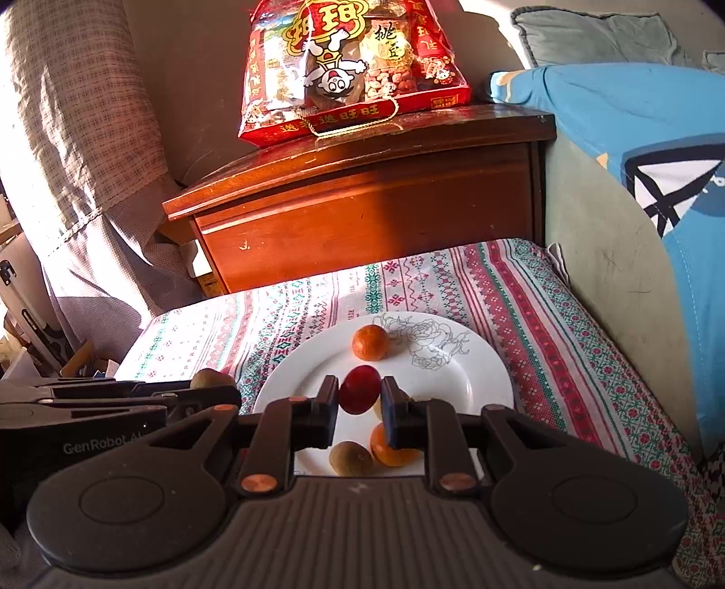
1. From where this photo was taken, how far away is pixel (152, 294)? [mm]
approximately 579 mm
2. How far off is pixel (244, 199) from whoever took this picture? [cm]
approximately 39.1 cm
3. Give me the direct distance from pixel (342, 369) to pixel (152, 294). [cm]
approximately 48.8 cm
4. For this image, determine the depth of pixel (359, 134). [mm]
approximately 361 mm
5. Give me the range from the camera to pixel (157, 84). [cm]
approximately 61.1 cm
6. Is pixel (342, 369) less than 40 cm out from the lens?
yes
